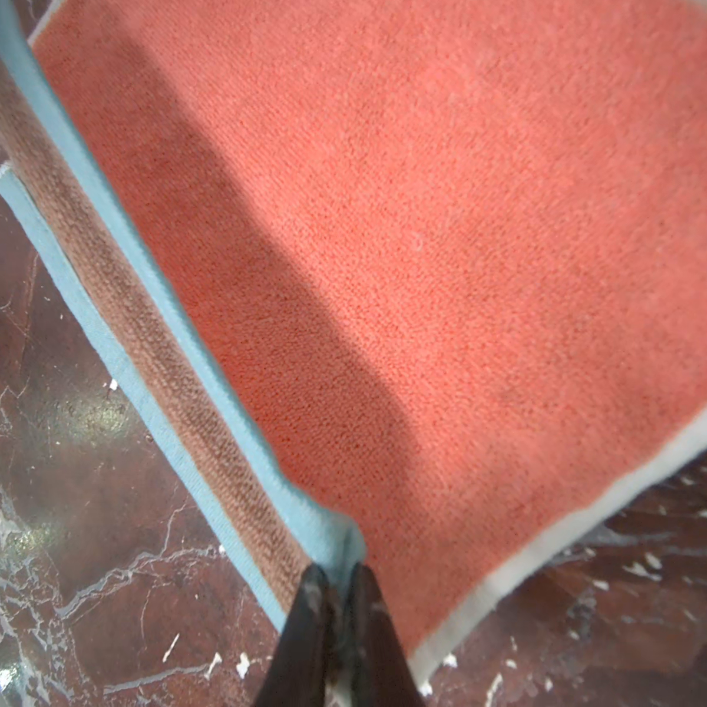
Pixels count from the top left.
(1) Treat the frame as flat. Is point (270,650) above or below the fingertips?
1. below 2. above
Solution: 1
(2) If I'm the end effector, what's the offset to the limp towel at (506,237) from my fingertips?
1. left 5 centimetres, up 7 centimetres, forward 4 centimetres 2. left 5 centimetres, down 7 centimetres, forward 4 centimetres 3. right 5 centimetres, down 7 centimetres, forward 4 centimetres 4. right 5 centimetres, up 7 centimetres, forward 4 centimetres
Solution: 4
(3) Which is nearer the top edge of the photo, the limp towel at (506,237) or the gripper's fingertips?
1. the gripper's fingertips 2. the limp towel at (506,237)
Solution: 2
